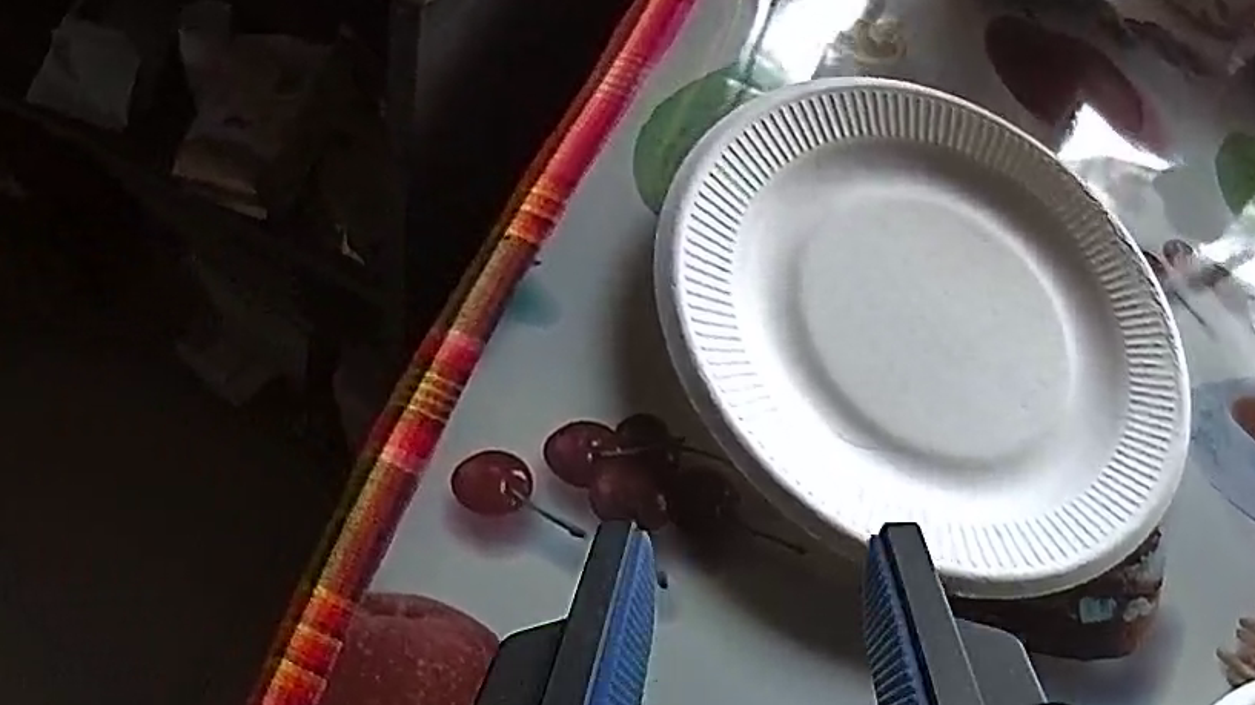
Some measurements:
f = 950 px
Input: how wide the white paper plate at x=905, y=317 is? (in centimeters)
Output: 17.2 centimetres
